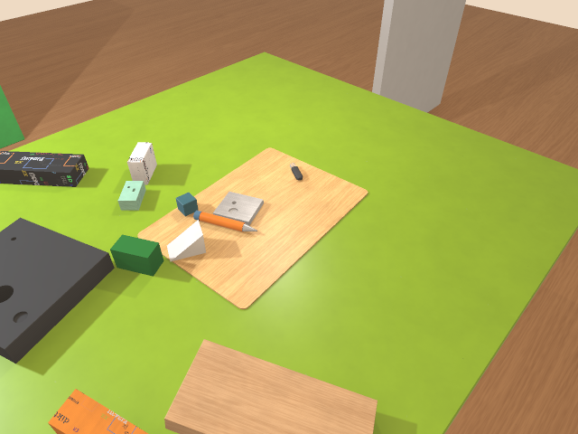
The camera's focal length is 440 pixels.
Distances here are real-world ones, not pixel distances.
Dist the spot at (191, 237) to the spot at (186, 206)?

9.9 cm.

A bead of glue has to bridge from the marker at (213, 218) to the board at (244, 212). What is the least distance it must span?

0.6 cm.

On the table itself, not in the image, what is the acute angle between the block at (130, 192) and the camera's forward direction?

2°.

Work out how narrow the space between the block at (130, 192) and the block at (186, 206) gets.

8.0 cm.

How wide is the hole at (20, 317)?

2.0 cm.

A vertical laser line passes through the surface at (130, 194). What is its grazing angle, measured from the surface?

88°.

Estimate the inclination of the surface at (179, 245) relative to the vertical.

55°.

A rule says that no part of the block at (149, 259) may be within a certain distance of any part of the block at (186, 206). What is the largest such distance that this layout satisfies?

11.6 cm.

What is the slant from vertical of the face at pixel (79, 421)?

67°.

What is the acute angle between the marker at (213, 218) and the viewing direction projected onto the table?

70°.

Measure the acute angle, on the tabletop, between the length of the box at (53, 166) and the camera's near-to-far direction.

86°.

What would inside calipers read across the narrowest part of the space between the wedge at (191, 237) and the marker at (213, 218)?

3.5 cm.

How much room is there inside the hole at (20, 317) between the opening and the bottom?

0.4 cm.

